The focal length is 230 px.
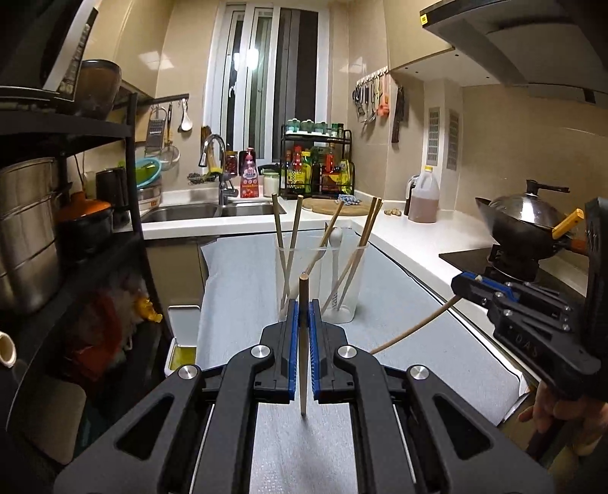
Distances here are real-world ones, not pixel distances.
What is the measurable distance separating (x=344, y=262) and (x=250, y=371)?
31.0cm

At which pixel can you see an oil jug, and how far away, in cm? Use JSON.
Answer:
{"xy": [423, 197], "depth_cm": 88.6}

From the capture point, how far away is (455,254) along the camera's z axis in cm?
58.9

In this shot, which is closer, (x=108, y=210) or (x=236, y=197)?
(x=108, y=210)

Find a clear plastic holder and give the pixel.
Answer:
(346, 283)

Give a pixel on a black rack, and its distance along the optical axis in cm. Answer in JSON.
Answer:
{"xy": [130, 160], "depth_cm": 57.6}

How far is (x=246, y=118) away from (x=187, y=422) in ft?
4.973

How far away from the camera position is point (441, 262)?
0.545m

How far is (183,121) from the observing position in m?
1.054

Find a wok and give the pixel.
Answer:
(528, 217)

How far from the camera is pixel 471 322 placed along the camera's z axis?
377 mm

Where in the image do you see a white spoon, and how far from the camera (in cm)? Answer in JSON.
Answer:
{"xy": [336, 237], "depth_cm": 34.4}

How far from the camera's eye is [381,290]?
20.28 inches

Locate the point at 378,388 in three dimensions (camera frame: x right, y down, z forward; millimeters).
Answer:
(22, 43, 58)

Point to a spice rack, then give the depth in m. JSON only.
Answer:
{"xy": [319, 167], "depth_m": 1.272}

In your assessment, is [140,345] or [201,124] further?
[201,124]

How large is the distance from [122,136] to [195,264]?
53.9 centimetres

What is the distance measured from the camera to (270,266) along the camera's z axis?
0.612 metres

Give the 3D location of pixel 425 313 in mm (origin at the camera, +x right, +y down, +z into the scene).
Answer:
(252, 138, 426)

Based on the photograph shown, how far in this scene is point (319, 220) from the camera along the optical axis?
2.896 feet

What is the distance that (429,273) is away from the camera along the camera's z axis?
1.629 feet

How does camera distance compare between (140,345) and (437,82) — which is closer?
(140,345)

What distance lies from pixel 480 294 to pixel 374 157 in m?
1.072
